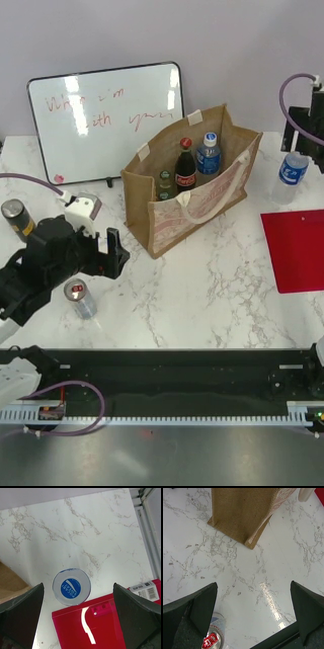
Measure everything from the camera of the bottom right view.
The z-distance from the camera to the can at (213, 639) is 0.20 m.
Compared with the fingertips, the can at (213, 639) sits off to the side by 0.06 m left.
